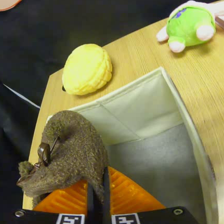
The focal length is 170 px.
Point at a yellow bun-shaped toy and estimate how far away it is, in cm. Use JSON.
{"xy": [87, 69], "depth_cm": 43.8}
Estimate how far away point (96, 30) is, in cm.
64.7
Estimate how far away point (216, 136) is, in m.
0.24
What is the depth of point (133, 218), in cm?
6.1
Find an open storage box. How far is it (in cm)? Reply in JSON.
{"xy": [172, 133], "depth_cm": 28.9}
